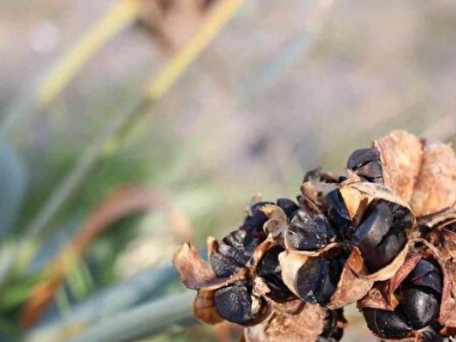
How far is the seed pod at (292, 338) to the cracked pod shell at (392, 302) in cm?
The straight-line distance between the seed pod at (292, 338) and the cracked pod shell at (392, 302) is 2.9 centimetres.
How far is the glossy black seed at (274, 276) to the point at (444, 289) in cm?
The straight-line distance between the glossy black seed at (274, 276) and the point at (444, 289) is 4.1 centimetres.
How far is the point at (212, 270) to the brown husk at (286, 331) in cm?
The straight-line distance between the point at (212, 270) and the brown husk at (286, 331) is 2.4 centimetres.
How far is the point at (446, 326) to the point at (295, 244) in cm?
The straight-line distance between the point at (446, 326) and the point at (295, 244) is 4.4 centimetres.
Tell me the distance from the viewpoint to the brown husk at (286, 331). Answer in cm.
From the viewpoint of this photo, the brown husk at (286, 331) is 27.9 centimetres away.
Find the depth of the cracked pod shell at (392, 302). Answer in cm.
In this image, the depth of the cracked pod shell at (392, 302) is roughly 26.8 centimetres.
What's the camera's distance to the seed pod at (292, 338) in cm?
The distance between the lens and the seed pod at (292, 338) is 27.9 centimetres.
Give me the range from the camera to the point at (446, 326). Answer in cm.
The point at (446, 326) is at a depth of 27.6 centimetres.
